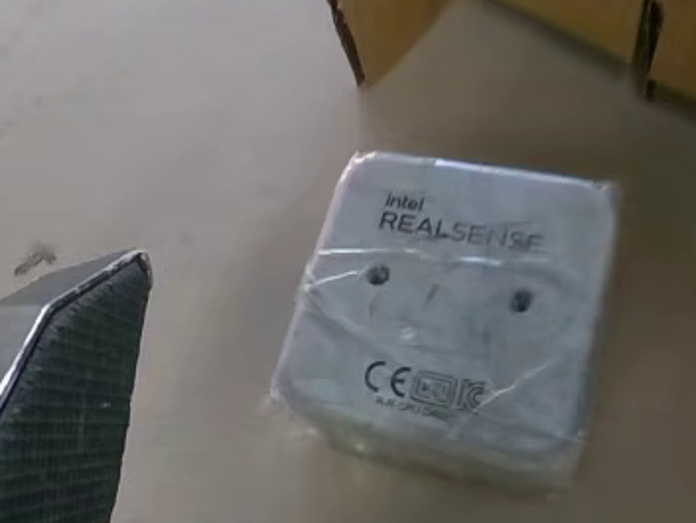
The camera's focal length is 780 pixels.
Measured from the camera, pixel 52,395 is 2.8 in away.
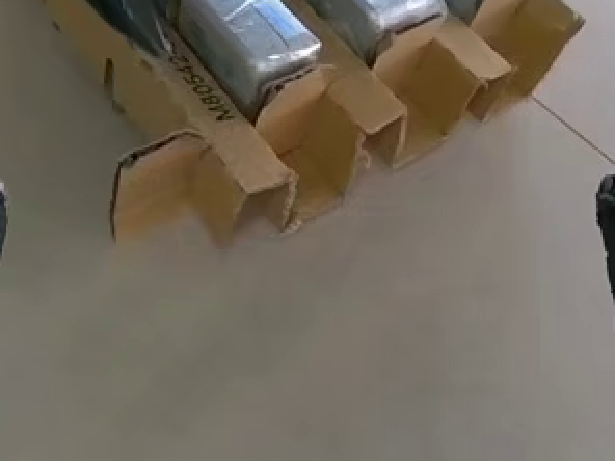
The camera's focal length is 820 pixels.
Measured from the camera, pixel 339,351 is 10.0 in away.
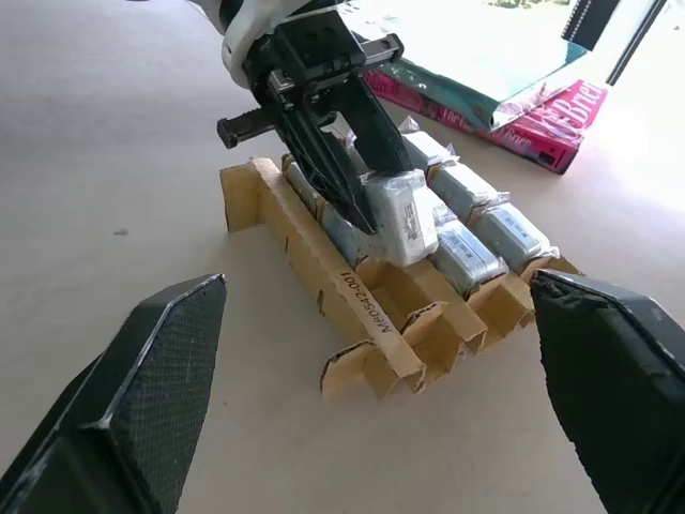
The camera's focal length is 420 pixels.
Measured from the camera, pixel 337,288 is 9.6 in away.
